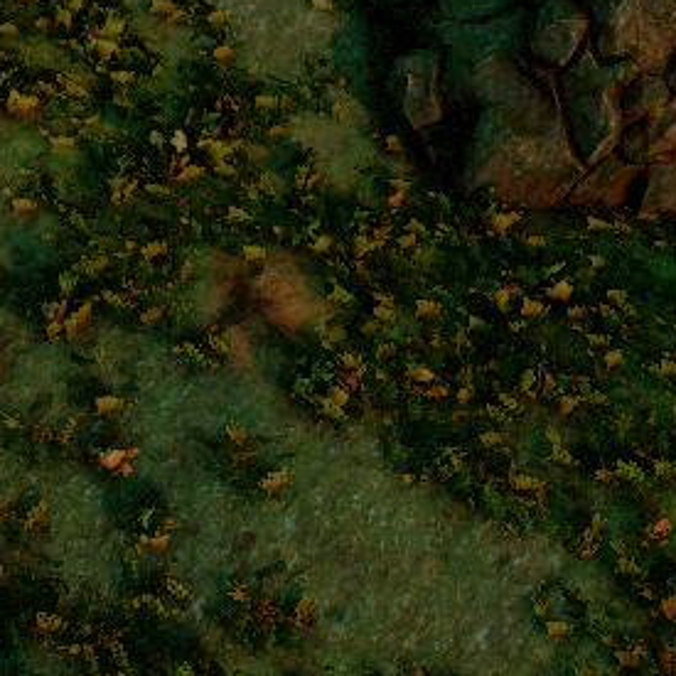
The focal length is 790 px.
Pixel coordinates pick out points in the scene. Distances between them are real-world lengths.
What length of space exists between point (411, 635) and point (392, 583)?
471 millimetres

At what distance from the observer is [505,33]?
9.07 meters

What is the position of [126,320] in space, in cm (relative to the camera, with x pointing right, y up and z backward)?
(-216, 18, -772)

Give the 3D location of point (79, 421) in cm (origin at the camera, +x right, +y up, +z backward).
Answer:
(-253, -82, -739)

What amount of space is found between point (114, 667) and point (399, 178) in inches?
246

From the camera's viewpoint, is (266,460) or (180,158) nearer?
(266,460)

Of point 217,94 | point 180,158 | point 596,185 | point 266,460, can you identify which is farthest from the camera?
point 596,185

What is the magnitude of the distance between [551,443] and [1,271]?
5.89 m

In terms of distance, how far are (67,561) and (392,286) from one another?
4.41m

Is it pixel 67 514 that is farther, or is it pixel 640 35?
pixel 640 35

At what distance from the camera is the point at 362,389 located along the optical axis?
26.2 feet

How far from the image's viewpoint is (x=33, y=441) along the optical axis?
7100 millimetres

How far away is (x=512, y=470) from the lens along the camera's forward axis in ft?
27.2

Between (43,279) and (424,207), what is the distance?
4582 mm

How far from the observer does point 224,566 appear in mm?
7351

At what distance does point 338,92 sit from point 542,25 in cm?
238

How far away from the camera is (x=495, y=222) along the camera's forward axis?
9.61 metres

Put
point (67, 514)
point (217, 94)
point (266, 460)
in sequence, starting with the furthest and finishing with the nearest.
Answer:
point (217, 94), point (266, 460), point (67, 514)

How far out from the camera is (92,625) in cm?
690

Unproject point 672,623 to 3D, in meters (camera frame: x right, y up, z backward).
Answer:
(2.96, -2.60, -8.27)

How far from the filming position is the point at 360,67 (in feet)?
32.7

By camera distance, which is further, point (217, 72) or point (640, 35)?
point (217, 72)

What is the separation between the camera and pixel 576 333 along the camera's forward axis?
9326 mm
